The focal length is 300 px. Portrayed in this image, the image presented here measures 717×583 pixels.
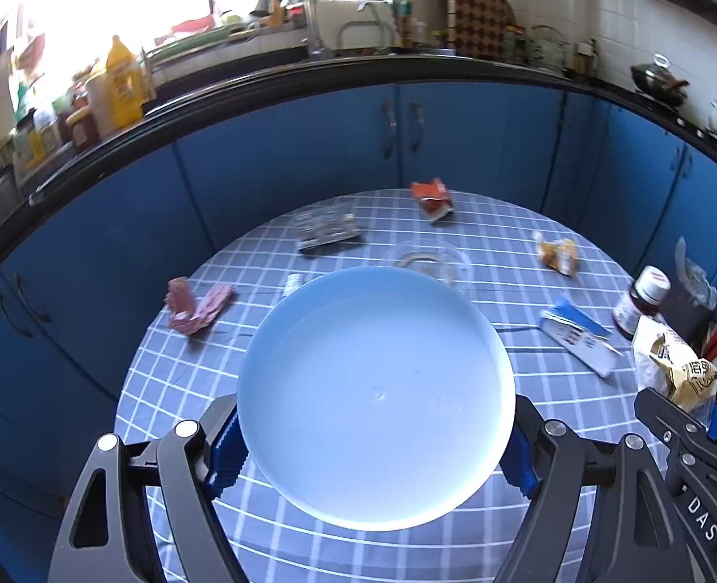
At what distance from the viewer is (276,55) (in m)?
0.689

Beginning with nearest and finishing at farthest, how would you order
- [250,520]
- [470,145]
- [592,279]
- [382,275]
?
[382,275] < [250,520] < [592,279] < [470,145]

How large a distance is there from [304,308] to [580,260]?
34.9 centimetres

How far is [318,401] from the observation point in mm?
71

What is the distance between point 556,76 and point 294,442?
1.141 meters

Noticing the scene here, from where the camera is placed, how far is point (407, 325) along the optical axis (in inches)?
3.11

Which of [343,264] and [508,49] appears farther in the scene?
[508,49]

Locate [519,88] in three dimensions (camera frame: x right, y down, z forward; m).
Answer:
(0.409, -0.528, 0.572)

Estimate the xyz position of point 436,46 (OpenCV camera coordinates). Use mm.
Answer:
(275, -905, 819)

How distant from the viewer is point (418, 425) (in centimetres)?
6.5

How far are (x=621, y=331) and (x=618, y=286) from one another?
75 millimetres

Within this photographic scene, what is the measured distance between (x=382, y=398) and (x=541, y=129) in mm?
1012

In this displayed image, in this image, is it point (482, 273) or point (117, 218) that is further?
point (117, 218)

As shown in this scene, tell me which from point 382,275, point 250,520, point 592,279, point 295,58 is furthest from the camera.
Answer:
point 295,58

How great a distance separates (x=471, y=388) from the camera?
2.66 inches

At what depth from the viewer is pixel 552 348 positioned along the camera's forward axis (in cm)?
22.0

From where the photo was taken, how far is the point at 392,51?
777 mm

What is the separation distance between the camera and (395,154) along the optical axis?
0.530 meters

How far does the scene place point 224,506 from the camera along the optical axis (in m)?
0.156

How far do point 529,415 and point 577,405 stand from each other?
170 millimetres

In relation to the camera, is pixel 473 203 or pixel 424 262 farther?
pixel 473 203

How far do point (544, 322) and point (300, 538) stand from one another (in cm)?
25.1

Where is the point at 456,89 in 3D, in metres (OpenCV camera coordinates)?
(0.195, -0.412, 0.496)
